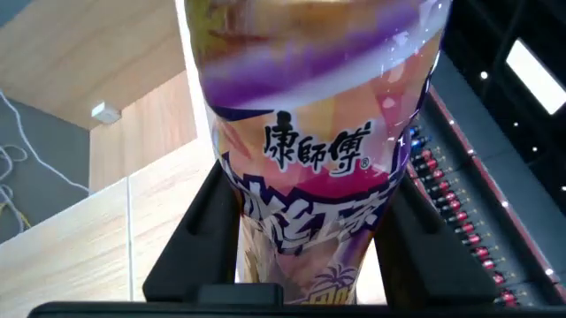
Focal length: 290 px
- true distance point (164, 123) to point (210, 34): 132.0 centimetres
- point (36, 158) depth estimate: 110.5 centimetres
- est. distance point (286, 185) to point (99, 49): 124.0 centimetres
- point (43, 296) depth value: 43.7 centimetres
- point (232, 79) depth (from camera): 6.3 centimetres
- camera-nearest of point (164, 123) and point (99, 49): point (99, 49)
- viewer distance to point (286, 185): 7.4 centimetres
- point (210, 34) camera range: 6.1 centimetres
